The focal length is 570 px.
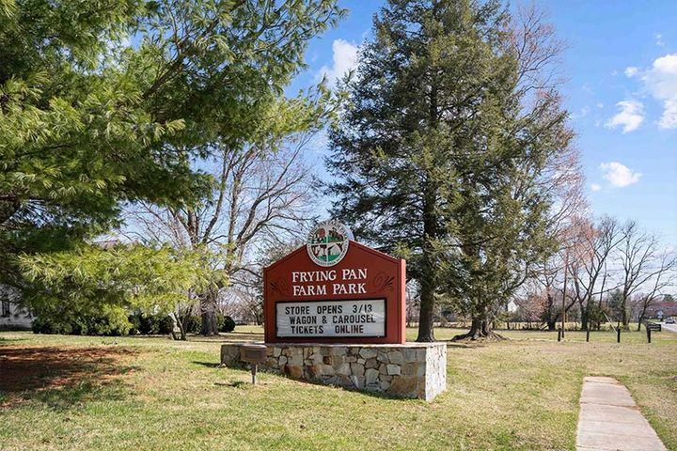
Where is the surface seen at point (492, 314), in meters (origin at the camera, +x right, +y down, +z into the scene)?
(6.24, 3.61, 23.08)

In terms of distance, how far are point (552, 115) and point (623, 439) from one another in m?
19.1

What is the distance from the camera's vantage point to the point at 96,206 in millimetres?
8055

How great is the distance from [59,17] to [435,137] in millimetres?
13955

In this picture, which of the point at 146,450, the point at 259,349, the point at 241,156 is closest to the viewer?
the point at 146,450

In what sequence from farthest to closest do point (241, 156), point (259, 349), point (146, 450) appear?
point (241, 156), point (259, 349), point (146, 450)

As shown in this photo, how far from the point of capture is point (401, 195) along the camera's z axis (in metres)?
20.9

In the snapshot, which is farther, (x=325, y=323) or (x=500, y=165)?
(x=500, y=165)

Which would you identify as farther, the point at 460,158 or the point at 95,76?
the point at 460,158

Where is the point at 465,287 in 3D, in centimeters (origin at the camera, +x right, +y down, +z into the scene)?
(447, 216, 1992)

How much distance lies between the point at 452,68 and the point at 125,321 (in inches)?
609

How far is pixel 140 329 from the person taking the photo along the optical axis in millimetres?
25109

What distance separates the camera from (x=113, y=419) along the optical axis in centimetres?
627

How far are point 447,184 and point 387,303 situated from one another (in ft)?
33.4

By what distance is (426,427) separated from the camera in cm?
734

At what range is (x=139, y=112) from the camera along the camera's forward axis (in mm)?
6598

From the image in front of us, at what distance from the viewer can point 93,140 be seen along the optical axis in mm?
6105

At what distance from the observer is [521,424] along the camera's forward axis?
318 inches

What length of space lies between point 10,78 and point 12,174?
192 centimetres

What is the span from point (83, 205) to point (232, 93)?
2.61 meters

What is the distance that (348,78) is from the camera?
8445mm

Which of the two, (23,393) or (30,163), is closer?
(30,163)

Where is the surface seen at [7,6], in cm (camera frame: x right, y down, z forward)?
(-367, -243, 629)
